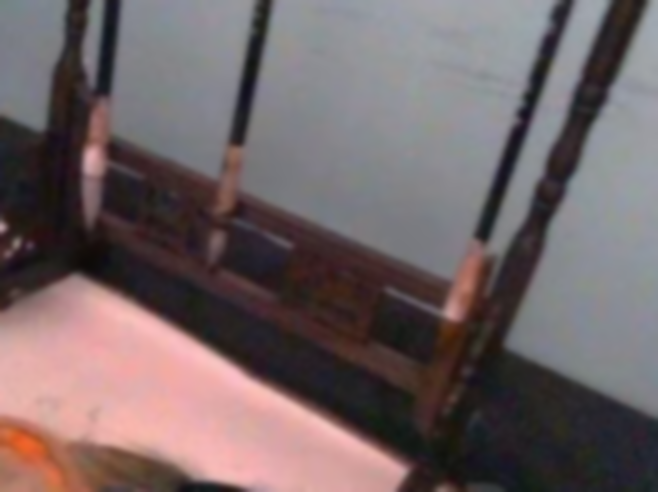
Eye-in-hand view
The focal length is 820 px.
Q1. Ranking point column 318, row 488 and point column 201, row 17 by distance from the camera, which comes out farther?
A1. point column 201, row 17

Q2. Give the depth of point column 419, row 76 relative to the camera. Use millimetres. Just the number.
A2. 517

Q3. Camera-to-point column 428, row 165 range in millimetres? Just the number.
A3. 534

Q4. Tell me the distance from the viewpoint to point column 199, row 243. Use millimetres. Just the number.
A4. 422

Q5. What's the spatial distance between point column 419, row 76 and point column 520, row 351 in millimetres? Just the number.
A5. 190

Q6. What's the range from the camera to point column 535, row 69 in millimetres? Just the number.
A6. 309

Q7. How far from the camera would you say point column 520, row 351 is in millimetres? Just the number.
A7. 544

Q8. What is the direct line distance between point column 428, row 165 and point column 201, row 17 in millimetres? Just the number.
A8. 197

